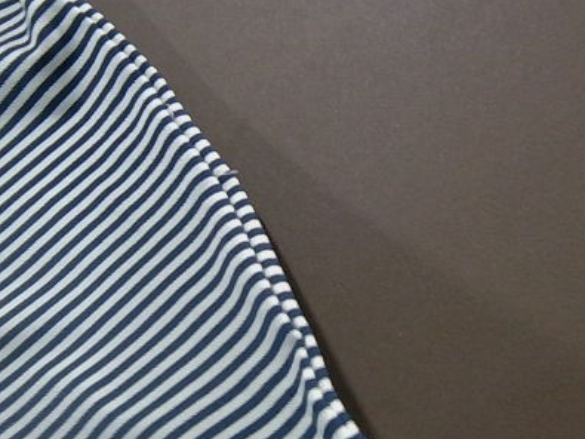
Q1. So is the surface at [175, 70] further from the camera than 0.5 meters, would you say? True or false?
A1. False

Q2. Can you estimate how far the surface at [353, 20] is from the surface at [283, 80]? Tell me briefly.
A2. Just about 0.031 meters.

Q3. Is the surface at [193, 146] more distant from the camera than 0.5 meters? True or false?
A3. False

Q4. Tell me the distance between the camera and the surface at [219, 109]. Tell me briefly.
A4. Roughly 0.240 meters.

